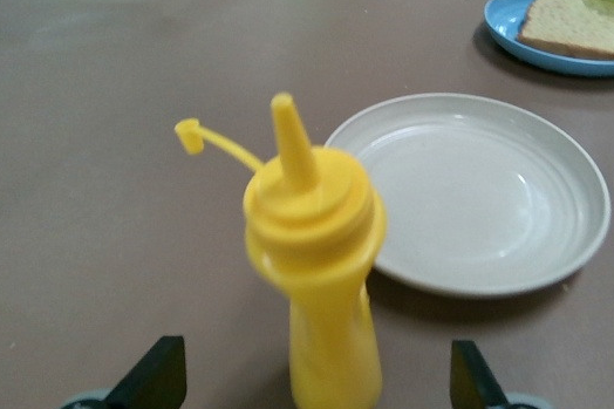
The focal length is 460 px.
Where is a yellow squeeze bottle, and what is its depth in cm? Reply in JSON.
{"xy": [311, 202], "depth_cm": 12.1}
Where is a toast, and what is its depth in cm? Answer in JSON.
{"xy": [577, 24], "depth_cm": 49.1}
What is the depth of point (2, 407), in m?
0.229
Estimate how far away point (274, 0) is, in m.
0.602
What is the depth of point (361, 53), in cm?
49.5
